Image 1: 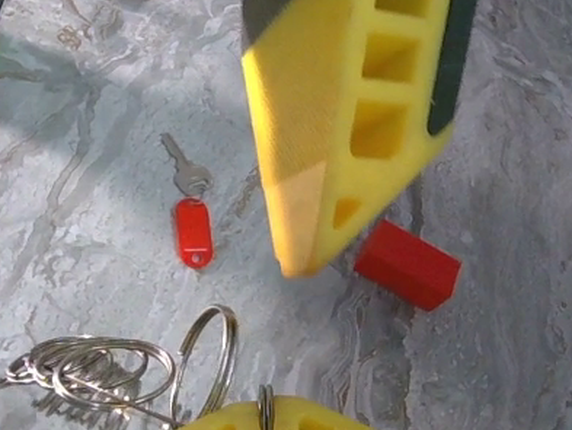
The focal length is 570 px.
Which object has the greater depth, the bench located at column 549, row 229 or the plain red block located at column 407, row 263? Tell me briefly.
The bench is farther.

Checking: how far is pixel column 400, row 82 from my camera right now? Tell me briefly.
Depth: 4.0 inches.

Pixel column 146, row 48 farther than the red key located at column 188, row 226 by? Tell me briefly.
Approximately 2.8 inches.

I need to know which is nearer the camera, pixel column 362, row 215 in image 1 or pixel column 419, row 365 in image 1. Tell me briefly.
Looks like pixel column 362, row 215 in image 1.

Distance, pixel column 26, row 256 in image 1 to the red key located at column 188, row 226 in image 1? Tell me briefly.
It comes to 3.9 inches.

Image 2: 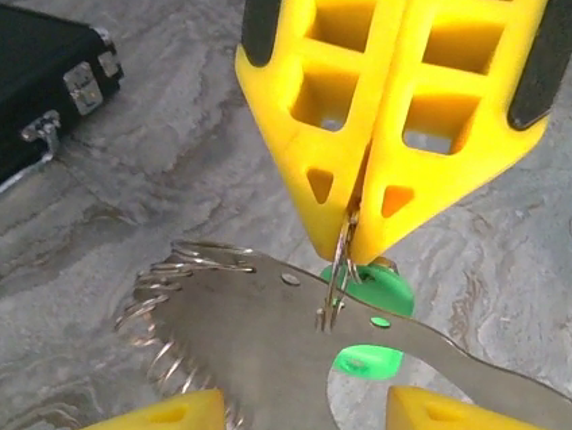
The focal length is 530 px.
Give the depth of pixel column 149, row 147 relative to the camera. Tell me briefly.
About 18.0 inches from the camera.

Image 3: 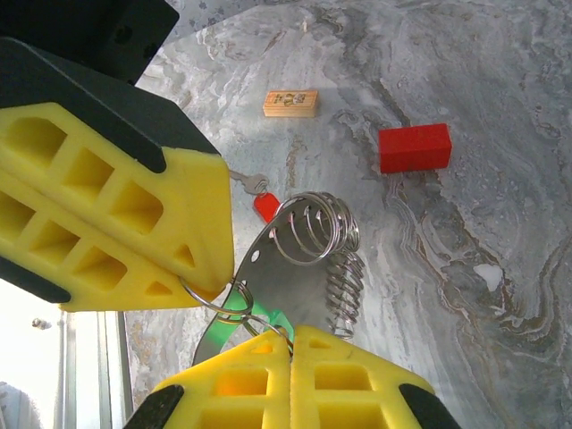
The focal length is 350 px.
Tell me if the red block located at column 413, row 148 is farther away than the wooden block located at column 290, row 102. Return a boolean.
False

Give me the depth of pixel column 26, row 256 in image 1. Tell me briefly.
I'd say 13.0 inches.

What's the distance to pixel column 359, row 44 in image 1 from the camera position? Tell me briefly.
3.8 inches or so.

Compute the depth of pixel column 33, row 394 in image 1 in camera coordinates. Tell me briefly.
Roughly 11.6 inches.

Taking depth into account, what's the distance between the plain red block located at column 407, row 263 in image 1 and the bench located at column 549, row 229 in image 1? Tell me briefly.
It comes to 6.3 inches.

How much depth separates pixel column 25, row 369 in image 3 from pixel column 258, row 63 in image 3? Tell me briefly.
About 6.5 inches further away.

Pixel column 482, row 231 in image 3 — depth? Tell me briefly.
I'd estimate 11.1 inches.

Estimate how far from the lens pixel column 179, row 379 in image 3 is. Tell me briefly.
Somewhere near 2.6 inches.

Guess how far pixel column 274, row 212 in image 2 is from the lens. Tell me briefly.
Around 15.6 inches.

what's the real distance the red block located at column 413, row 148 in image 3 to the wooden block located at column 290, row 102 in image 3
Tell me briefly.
~6.1 inches

